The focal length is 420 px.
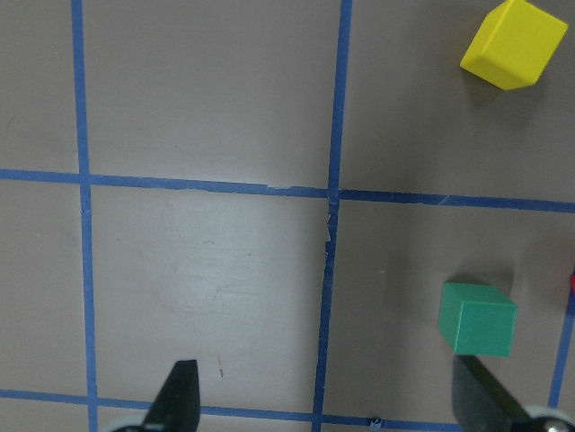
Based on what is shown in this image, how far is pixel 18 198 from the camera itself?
40.4cm

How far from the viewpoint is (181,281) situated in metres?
0.41

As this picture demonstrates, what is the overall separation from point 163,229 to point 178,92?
129 millimetres

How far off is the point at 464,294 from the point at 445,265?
0.04 m

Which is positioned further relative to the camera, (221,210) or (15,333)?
(15,333)

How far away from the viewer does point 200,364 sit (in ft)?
1.41

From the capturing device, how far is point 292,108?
379 mm

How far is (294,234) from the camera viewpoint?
15.79 inches

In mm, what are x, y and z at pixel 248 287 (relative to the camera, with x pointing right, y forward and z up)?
(-41, 413, -69)

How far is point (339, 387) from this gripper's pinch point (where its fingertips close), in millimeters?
296

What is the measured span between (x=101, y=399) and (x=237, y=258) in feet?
0.71

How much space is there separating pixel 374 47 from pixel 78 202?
0.31 meters

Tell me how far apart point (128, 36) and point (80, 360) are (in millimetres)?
326

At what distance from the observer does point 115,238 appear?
1.339ft

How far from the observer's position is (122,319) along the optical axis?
424mm

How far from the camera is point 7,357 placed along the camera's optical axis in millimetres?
437

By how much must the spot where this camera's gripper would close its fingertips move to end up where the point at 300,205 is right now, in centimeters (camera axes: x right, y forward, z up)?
(-0.2, 23.5, 6.9)

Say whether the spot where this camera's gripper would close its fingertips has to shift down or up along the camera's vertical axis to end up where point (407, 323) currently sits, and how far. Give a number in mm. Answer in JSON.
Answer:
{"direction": "down", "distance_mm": 47}

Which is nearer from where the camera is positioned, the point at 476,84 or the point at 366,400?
the point at 476,84

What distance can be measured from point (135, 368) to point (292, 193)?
246mm

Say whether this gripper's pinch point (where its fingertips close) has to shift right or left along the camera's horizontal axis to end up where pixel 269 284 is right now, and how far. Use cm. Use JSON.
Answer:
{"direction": "left", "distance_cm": 3.2}

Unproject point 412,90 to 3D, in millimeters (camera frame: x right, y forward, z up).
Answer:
(110, 372, 114)

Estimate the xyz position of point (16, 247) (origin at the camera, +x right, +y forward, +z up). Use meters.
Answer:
(-0.272, 0.414, -0.030)

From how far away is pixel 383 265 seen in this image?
1.324 feet

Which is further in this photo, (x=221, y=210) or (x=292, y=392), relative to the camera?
(x=292, y=392)
